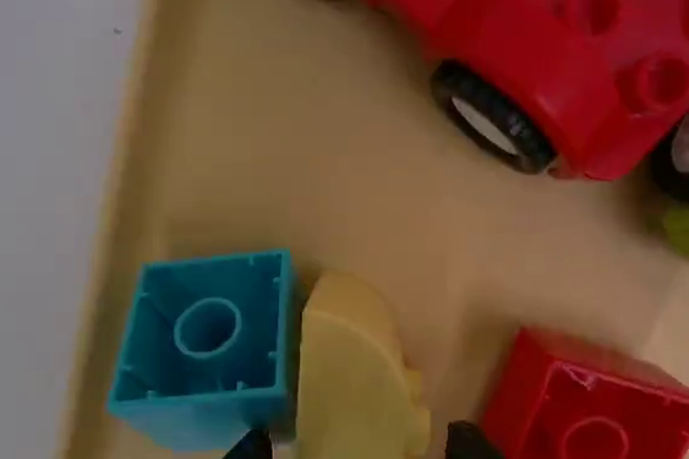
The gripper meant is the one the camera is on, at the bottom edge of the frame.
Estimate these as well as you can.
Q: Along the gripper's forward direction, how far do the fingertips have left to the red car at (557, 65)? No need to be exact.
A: 1 cm
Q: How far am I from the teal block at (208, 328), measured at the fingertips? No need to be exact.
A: 4 cm
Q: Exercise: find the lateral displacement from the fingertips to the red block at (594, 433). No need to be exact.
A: right by 5 cm
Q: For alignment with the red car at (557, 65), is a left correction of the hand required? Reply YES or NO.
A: NO
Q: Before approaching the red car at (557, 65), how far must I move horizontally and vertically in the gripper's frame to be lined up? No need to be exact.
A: right by 3 cm and up by 7 cm
